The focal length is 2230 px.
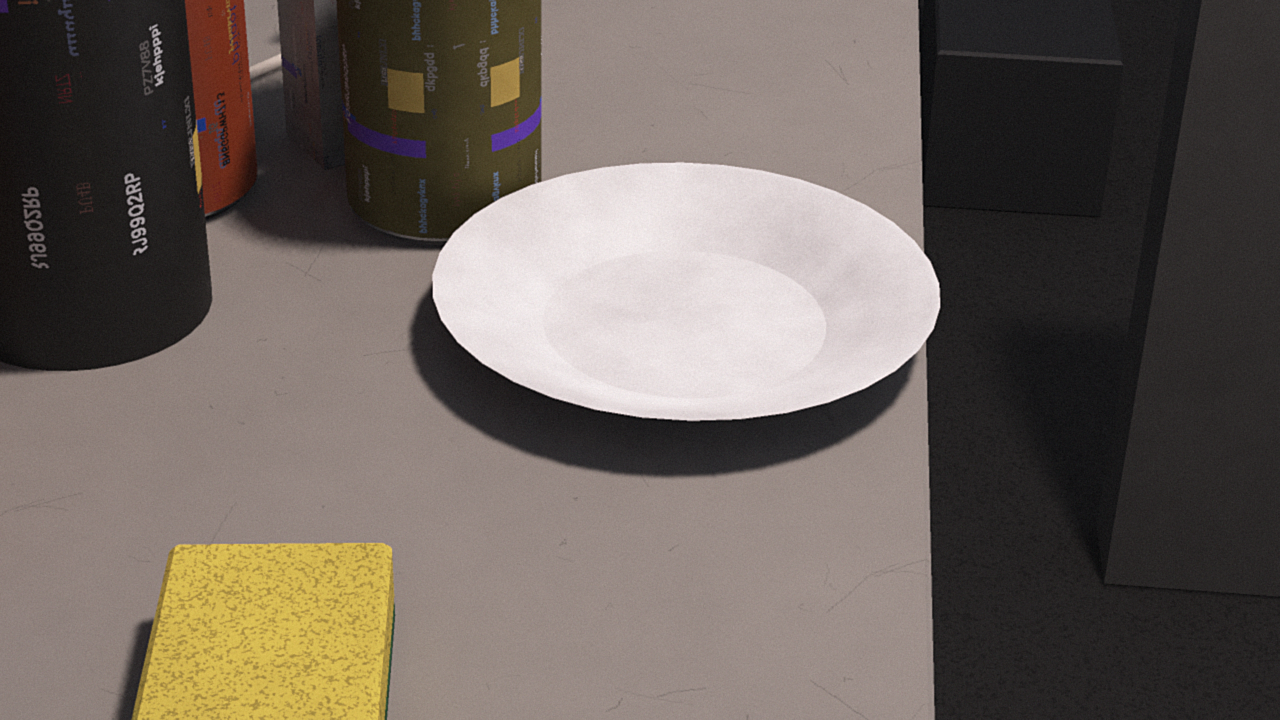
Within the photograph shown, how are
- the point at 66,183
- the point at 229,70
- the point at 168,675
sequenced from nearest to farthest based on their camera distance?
the point at 168,675 < the point at 66,183 < the point at 229,70

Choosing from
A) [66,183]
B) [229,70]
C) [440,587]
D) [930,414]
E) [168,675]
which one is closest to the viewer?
[168,675]

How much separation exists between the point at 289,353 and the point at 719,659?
0.21 meters

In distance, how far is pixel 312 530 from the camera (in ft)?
2.22

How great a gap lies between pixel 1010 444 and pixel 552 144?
1.57 metres

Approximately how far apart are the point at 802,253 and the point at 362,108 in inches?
6.60

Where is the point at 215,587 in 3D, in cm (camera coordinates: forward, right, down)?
(61.0, -11.6, 6.2)

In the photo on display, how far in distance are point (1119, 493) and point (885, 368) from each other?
1461mm

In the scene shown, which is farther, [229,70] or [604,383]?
[229,70]

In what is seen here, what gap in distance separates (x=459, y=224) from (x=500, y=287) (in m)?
0.05

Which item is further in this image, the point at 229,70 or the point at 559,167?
the point at 559,167

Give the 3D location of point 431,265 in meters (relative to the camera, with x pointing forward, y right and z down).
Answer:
(0.814, -0.076, -0.035)

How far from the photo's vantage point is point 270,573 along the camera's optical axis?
2.019 feet

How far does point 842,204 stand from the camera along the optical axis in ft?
2.68

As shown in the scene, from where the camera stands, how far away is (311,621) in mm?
598

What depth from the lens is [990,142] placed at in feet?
9.13

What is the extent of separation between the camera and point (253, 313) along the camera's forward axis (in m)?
0.78

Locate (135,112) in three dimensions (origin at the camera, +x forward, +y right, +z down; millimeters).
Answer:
(712, -161, -79)

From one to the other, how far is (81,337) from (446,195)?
0.473 ft

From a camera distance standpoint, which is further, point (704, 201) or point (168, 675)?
point (704, 201)

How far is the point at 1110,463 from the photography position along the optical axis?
2199mm

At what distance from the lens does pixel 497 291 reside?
2.546ft

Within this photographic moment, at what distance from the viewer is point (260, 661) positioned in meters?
0.58
